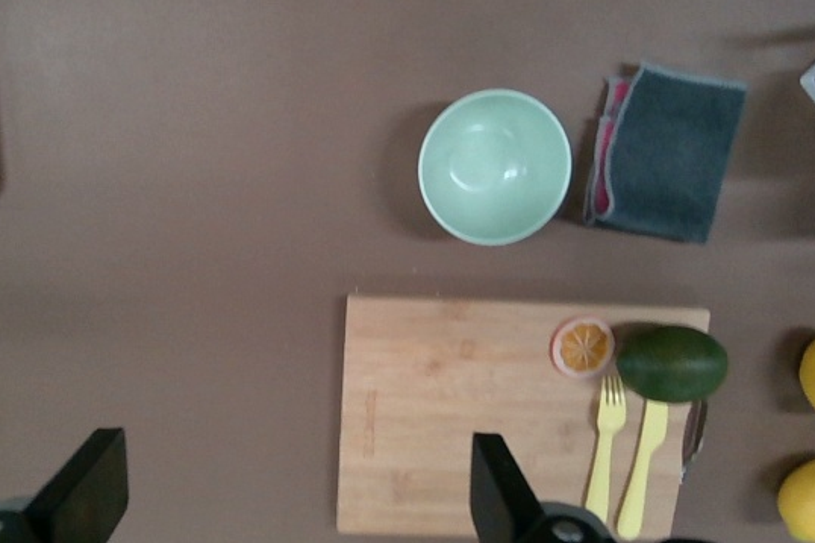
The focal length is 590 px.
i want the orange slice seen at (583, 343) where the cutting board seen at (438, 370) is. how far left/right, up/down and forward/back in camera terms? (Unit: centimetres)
Left by 12.9 cm / down by 2.6 cm / forward by 0.8 cm
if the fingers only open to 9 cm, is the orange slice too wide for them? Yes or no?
No
